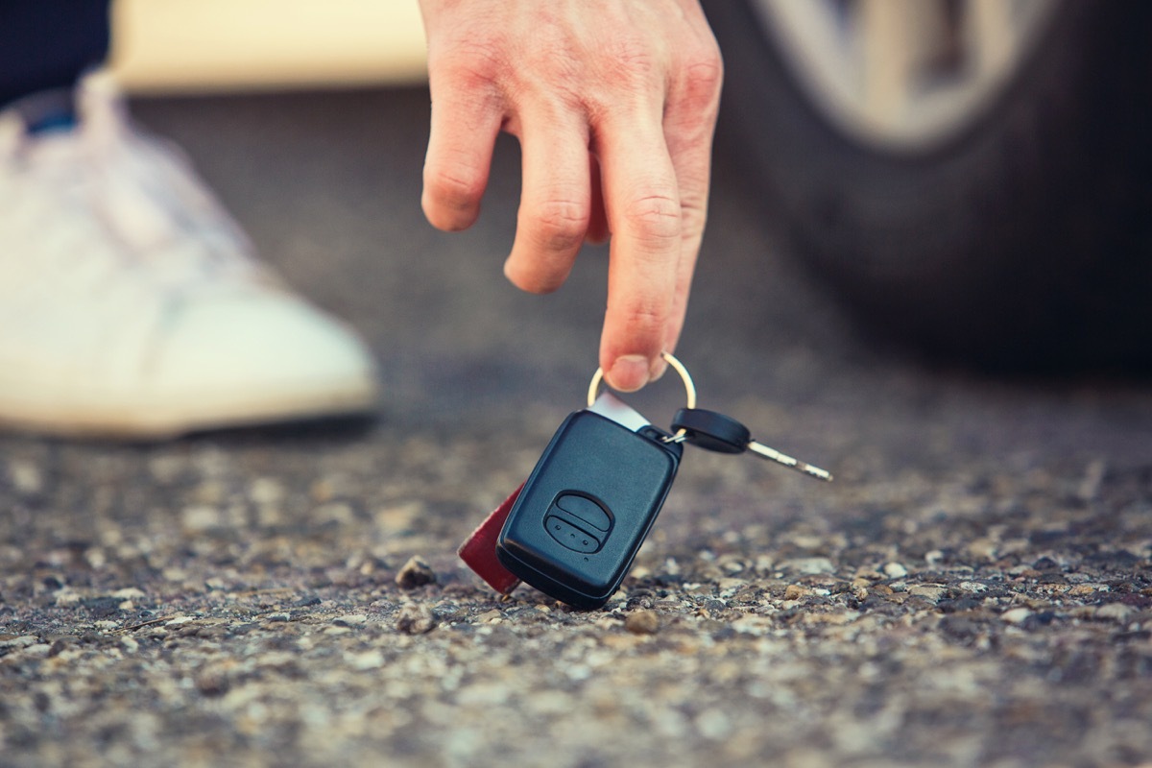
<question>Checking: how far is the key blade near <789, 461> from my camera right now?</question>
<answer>551 millimeters, roughly.</answer>
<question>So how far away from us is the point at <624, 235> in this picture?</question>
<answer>About 520 millimeters.</answer>
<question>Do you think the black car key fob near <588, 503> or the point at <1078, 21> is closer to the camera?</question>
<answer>The black car key fob near <588, 503>, by the look of it.</answer>
